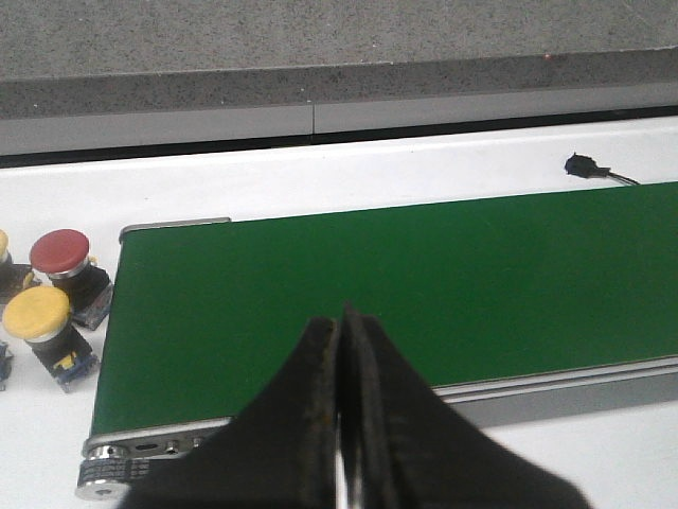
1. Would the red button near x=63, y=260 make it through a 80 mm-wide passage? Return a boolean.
True
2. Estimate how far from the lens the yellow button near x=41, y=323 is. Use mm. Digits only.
319
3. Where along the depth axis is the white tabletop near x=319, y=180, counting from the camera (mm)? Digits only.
524
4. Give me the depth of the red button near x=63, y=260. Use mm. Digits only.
353
